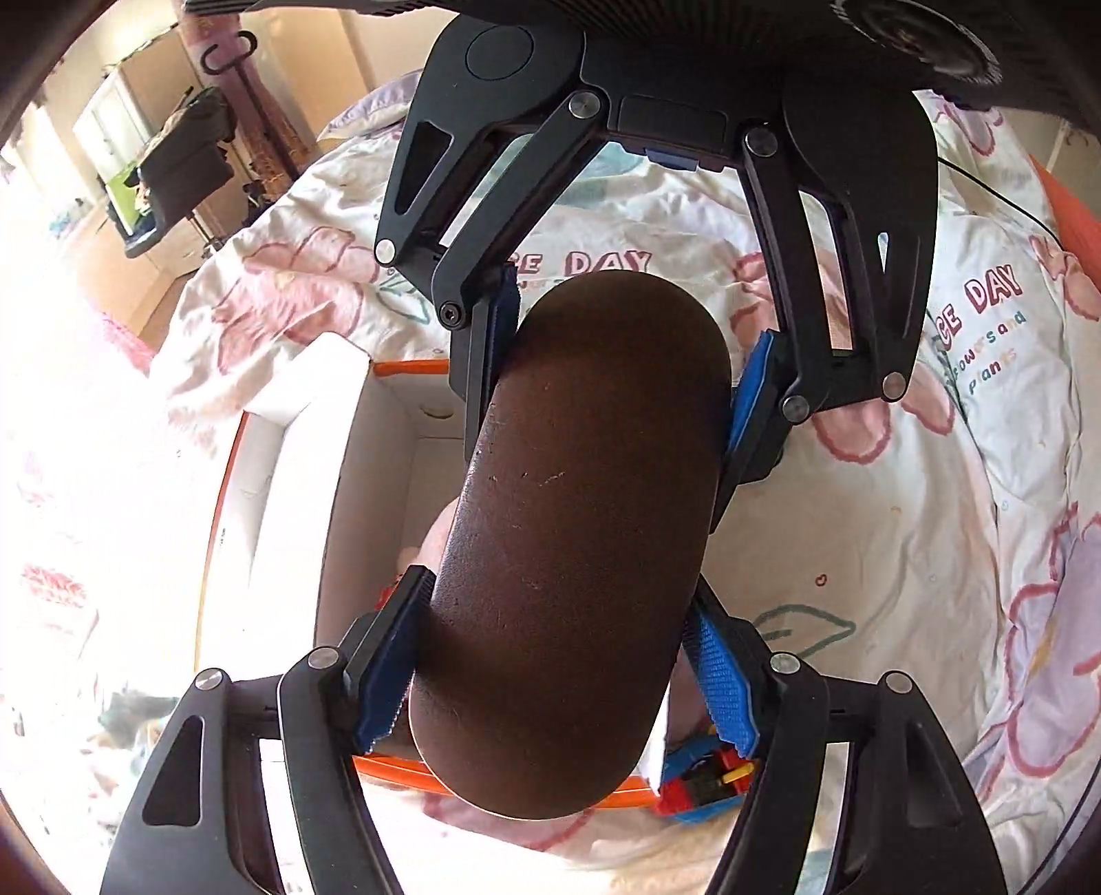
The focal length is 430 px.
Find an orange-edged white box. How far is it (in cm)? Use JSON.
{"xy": [372, 441], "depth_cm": 25.5}
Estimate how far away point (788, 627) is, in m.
0.25
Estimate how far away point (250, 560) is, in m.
0.29
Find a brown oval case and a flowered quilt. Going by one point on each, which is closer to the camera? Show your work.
Brown oval case: at (572, 544), depth ≈ 9.5 cm
Flowered quilt: at (895, 551), depth ≈ 24.8 cm
Comparison: 9.5 < 24.8
Closer to the camera: brown oval case
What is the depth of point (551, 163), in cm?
7.0
